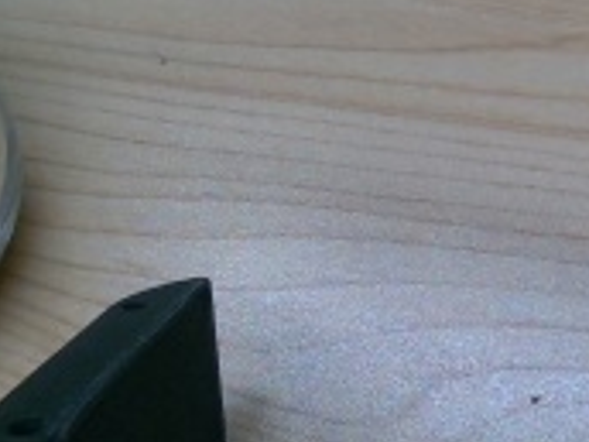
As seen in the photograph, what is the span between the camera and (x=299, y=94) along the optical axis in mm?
101

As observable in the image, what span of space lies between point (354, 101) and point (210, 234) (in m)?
0.026

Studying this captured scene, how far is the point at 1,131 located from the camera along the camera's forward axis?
9.1cm

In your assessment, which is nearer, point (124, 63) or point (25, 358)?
point (25, 358)

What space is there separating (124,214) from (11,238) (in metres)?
0.013

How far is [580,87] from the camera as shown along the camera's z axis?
9.6cm

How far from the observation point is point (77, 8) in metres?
0.116

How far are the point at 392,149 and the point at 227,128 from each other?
2.1 cm

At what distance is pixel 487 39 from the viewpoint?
4.04 inches

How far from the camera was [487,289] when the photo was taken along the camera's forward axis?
0.081 m

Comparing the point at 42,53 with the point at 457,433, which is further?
the point at 42,53

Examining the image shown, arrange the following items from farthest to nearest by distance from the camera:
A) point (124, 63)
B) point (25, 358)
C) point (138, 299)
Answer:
point (124, 63) > point (25, 358) > point (138, 299)

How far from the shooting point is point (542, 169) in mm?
89

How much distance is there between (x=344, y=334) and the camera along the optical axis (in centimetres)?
8.1

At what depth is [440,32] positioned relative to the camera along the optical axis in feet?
0.342

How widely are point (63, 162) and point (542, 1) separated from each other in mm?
69

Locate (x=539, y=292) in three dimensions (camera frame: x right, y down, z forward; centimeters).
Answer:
(2.7, 0.8, 8.0)

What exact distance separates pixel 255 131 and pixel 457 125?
1.01 inches

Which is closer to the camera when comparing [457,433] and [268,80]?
[457,433]

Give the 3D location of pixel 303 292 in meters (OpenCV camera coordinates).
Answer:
(0.001, 0.008, 0.084)

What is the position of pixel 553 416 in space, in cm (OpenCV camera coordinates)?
(2.6, 2.0, 7.2)

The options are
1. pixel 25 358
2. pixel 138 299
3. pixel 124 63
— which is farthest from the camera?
pixel 124 63
